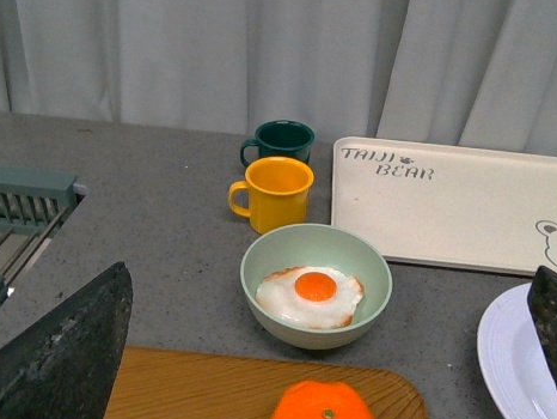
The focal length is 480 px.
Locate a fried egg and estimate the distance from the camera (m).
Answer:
[313,296], 0.445 m

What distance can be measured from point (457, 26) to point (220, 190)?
1.271 ft

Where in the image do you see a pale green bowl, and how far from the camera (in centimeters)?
[313, 338], 37.9 centimeters

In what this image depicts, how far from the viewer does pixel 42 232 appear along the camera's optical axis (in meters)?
0.624

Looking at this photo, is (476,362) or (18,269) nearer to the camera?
(476,362)

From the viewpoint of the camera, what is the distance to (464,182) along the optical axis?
0.674m

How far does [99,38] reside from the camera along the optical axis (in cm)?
71.3

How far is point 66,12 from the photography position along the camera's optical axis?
674mm

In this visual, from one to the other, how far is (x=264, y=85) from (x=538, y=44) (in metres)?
0.381

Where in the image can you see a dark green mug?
(285,141)

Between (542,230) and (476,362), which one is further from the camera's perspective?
(542,230)

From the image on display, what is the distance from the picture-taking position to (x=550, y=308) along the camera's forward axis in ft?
0.304

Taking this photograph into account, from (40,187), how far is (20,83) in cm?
26.7

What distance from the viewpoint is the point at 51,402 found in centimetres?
7.2

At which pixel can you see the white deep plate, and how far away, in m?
[512, 364], 0.391 m

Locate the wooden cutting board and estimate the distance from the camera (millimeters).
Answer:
[213,408], 365 millimeters

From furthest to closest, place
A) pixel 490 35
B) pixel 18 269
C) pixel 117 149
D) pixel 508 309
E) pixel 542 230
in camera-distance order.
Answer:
pixel 117 149 → pixel 490 35 → pixel 542 230 → pixel 18 269 → pixel 508 309

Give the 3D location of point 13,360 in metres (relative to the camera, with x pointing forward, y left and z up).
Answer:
(0.070, 0.039, -0.022)

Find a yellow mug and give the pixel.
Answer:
[274,193]

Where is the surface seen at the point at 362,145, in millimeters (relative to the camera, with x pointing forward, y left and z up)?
(737, -131, 99)

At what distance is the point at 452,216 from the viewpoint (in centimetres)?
60.5

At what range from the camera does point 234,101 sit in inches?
28.85

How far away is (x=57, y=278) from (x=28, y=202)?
0.205 m
